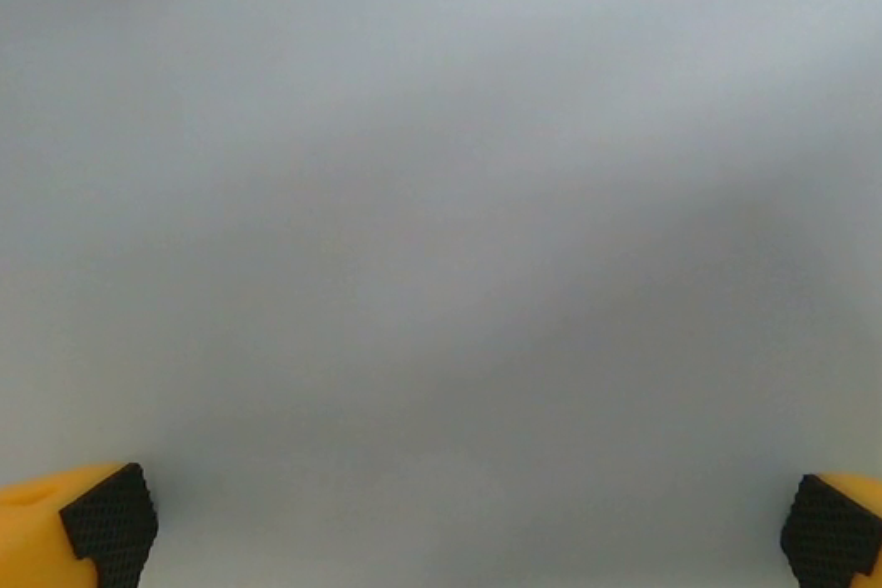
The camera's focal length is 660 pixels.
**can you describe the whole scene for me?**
a plain, pale grey surface fills nearly all of the view, out of focus with soft lighter and darker bands. an orange-yellow gripper finger with a black pad pokes in at each bottom corner. nothing is clearly being held between them.

**how do i move the hand so it points straight at the blurred pale sheet at pixel (478, 191), left/right and up/down
Measure in cm.**
0 right, 4 up

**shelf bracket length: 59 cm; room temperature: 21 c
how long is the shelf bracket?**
59 cm

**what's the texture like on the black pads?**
they have a fine, woven-looking grid of small bumps.

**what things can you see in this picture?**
there are two gripper fingertips and a blurry grey surface filling the rest of the view.

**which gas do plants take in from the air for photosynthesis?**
carbon dioxide

